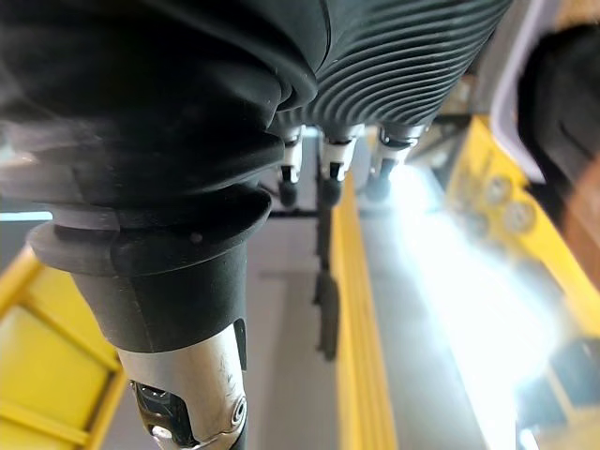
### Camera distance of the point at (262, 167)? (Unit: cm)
The point at (262, 167) sits about 7.1 cm away.

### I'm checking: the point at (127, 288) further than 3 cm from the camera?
yep

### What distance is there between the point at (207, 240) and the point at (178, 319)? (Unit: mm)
I'd say 22 mm.

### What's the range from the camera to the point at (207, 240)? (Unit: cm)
I'd estimate 6.3 cm.

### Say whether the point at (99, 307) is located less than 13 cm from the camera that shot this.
yep

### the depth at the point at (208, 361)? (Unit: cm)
The camera is 8.0 cm from the point at (208, 361).

